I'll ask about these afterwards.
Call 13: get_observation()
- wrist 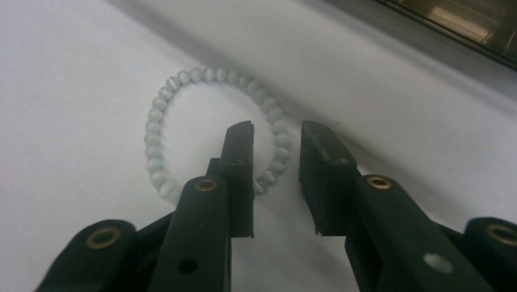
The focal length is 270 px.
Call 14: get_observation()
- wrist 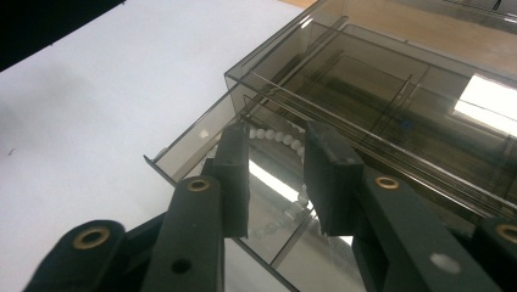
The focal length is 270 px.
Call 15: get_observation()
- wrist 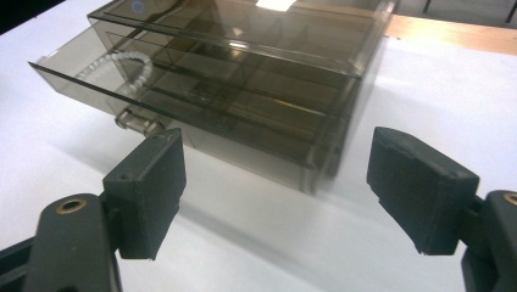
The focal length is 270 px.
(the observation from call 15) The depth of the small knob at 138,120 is 16.9 cm.
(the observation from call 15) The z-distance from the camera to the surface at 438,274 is 17.7 cm.
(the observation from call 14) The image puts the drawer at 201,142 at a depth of 15.1 cm.
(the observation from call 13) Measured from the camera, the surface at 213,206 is 6.4 cm away.
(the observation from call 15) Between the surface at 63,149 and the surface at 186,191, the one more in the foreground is the surface at 186,191.
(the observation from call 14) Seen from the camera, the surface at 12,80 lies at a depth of 34.1 cm.
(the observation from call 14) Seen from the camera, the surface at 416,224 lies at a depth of 5.7 cm.
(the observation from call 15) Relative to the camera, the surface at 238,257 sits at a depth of 19.4 cm.
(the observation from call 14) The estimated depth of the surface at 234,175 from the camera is 7.6 cm.
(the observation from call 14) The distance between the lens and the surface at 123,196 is 23.0 cm.
